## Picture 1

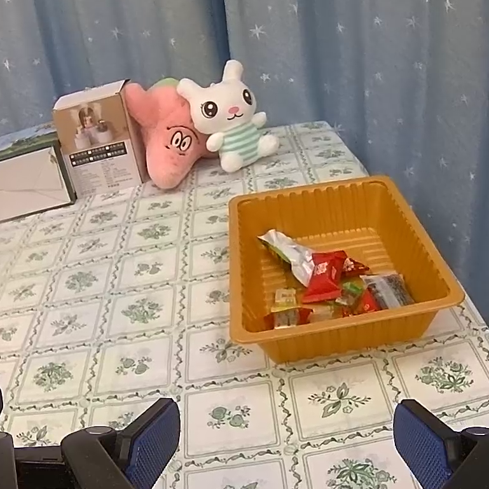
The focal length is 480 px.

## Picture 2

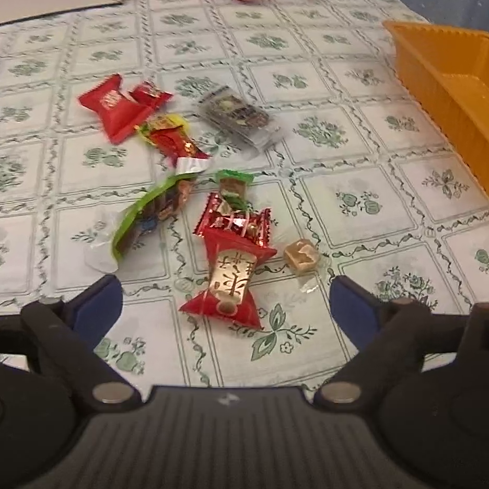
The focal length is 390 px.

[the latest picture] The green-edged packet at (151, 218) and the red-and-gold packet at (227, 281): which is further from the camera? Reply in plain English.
Of the green-edged packet at (151, 218) and the red-and-gold packet at (227, 281), the one with the larger depth is the green-edged packet.
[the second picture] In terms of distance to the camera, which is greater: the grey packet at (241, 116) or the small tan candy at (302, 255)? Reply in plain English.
Of the pair the grey packet at (241, 116) and the small tan candy at (302, 255), the one farther out is the grey packet.
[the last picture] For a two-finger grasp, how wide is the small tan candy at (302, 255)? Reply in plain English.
The small tan candy at (302, 255) is approximately 24 millimetres in width.
